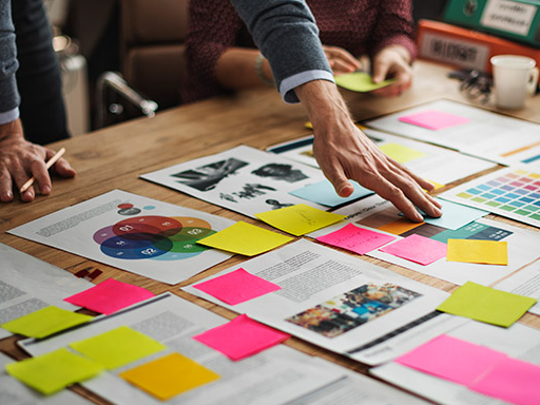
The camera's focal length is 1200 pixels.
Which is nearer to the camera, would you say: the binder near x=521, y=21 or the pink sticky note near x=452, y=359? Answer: the pink sticky note
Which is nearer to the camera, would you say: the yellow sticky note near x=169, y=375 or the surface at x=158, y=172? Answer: the yellow sticky note near x=169, y=375
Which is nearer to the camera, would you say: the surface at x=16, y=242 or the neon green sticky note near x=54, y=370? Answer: the neon green sticky note near x=54, y=370
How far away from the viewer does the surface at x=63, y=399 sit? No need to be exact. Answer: 111 centimeters
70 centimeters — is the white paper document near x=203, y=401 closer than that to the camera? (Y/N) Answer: N
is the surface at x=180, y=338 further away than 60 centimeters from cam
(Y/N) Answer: Y
